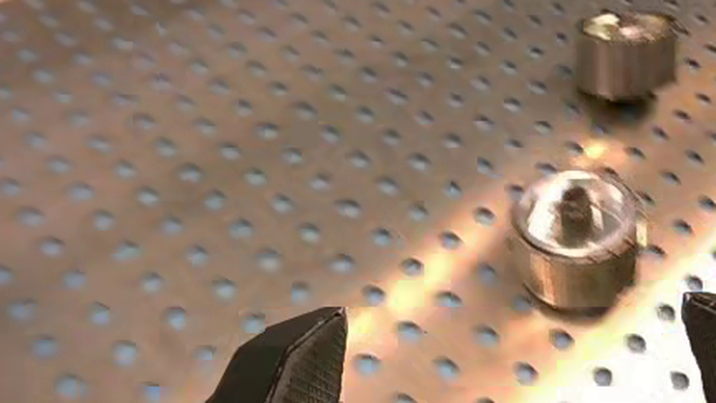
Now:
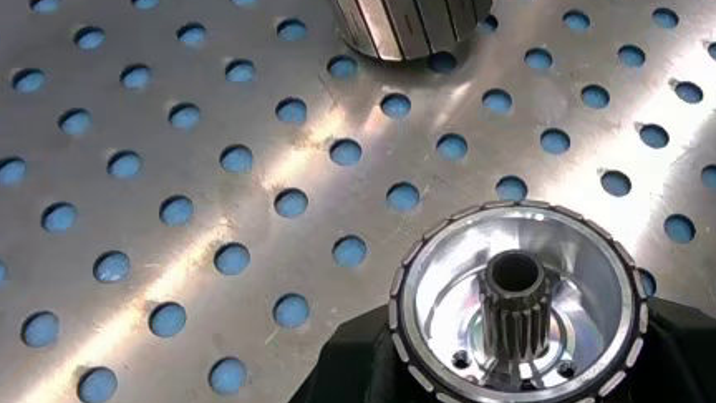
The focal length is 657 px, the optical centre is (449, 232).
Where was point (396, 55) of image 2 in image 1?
[561, 300]
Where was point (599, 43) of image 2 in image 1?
hidden
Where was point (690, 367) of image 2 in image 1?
on the gripper
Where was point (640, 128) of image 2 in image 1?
out of view
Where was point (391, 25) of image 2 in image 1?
[563, 281]
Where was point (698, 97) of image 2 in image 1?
out of view
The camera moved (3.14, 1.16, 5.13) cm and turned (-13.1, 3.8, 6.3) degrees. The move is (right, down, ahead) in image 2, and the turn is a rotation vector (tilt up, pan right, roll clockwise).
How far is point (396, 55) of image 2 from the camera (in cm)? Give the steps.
In image 1: (561, 300)
Lens distortion: small
With the camera's turn undone = (561, 300) rotated by (13.1, -3.8, -6.3) degrees = (515, 139)
Disparity in x = 515 - 396 = 119 px
Pixels from centre = 515 - 449 = 66 px
Depth = (focal length * move right - pixels from centre * move ahead) / disparity = (657 * 3.14 - 66 * 5.13) / 119 = (2062.98 - 338.58) / 119 = 1724.4 / 119 = 14.5 cm
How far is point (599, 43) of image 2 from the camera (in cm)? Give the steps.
In image 1: hidden, so can't triangulate
Estimated depth ≈ 15.3 cm
